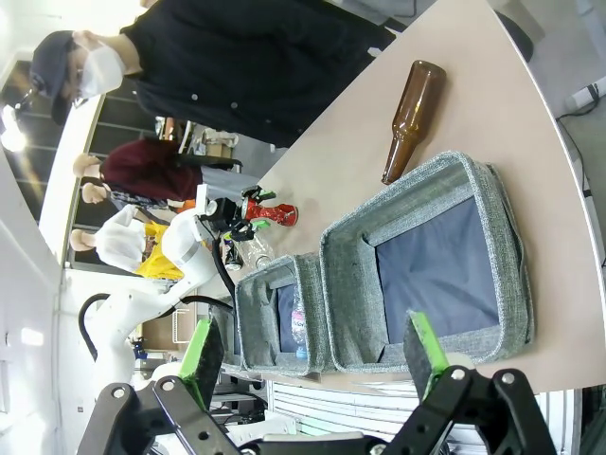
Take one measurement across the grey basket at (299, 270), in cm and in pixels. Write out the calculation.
True span ≈ 22.7 cm
Edges: (273, 261), (289, 375)
Apparent span = √((289 − 273)² + (375 − 261)²) = 115 px
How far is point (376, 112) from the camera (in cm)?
59.4
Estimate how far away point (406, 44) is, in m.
0.53
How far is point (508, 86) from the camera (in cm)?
35.8
